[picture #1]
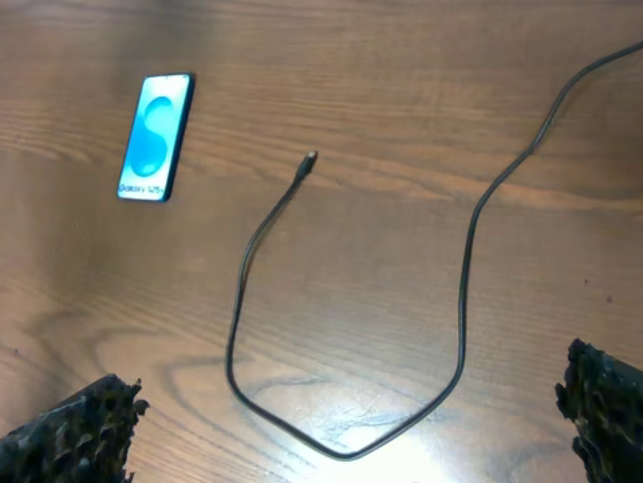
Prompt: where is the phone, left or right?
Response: left

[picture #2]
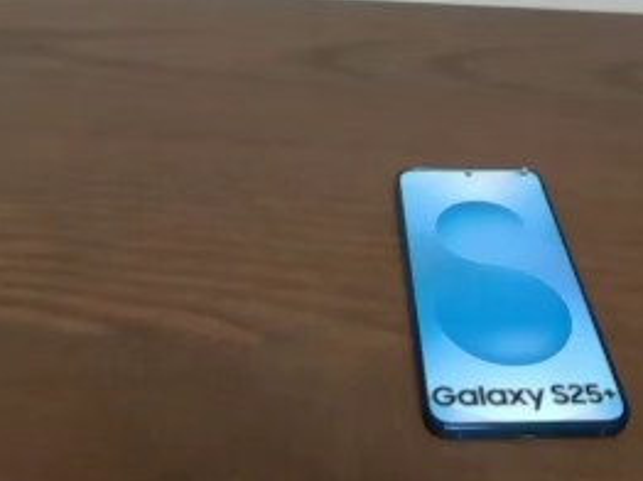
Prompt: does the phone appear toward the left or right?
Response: right

